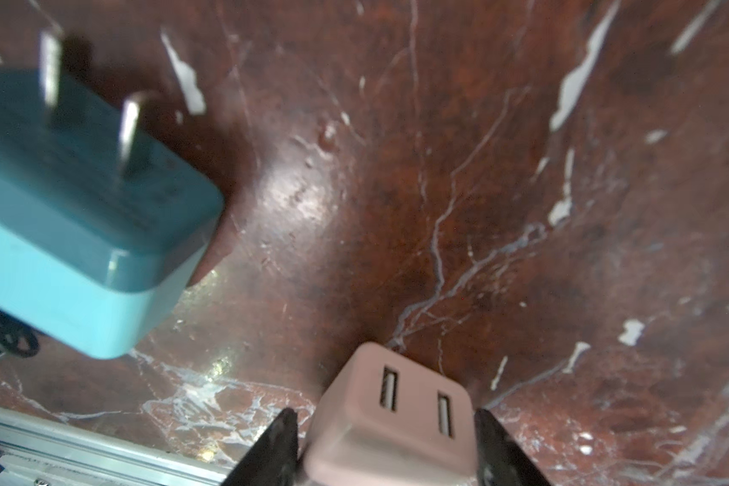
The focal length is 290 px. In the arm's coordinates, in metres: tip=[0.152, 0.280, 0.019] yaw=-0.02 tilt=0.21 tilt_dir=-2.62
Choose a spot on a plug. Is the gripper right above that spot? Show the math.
Plug: pixel (390, 450)
Where the gripper would land: (377, 422)
Error right in the picture ≈ 0.007 m
Error up in the picture ≈ 0.017 m, ignoring height (the point only appears below the landing spot because of the viewpoint)
Picture right, in the arm's axes = (cos(yaw), sin(yaw)) = (cos(-0.02), sin(-0.02)) = (1.000, -0.020)
Picture up, in the arm's axes = (-sin(yaw), cos(yaw)) = (0.020, 1.000)
Move = error right × picture right + error up × picture up = 0.007 × (1.000, -0.020) + 0.017 × (0.020, 1.000) = (0.007, 0.017) m
New position = tip + move = (0.152, 0.280) + (0.007, 0.017) = (0.159, 0.297) m
Length of the move = √(0.007² + 0.017²) = 0.018 m
Lined up (within 0.02 m)? 0.018 < 0.02, so yes
